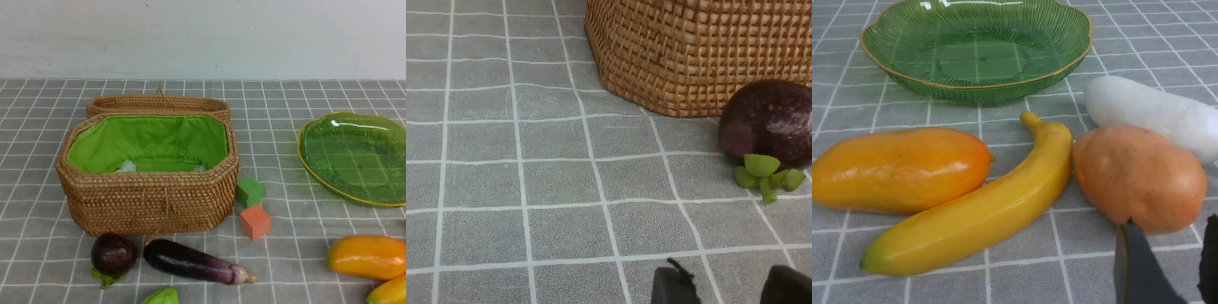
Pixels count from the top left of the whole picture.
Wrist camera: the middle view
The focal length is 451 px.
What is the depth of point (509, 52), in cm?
37.7
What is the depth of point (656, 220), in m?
0.260
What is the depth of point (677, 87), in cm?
30.9
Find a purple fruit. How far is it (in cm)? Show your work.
Position in the image: (774, 123)
Edge pixels: (771, 156), (780, 80)
Span in the image = sqrt((780 - 771)**2 + (156 - 80)**2) = 77 px
Physical span ~ 4.6 cm
Distance = focal length * physical span / span in the image = 451 * 4.6 / 77 = 26.9 cm
